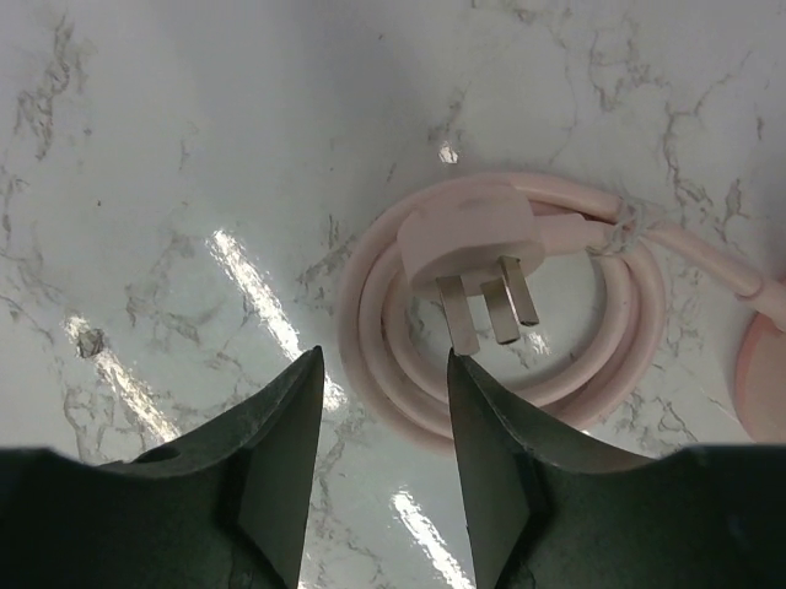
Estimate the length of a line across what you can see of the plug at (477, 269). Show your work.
Physical size ≈ 4.1 cm
Edges: (454, 190), (499, 342)
Apparent size = √((499 − 454)² + (342 − 190)²) = 159 px
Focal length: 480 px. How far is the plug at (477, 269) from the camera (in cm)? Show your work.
Distance from the camera = focal length × physical size / apparent size = 480 × 4.1 / 159 = 12.4 cm
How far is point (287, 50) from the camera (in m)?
0.134
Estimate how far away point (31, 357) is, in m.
0.166
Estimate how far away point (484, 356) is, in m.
0.166
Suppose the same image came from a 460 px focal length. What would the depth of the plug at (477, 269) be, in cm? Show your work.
Distance from the camera = focal length × physical size / apparent size = 460 × 4.1 / 159 = 11.9 cm
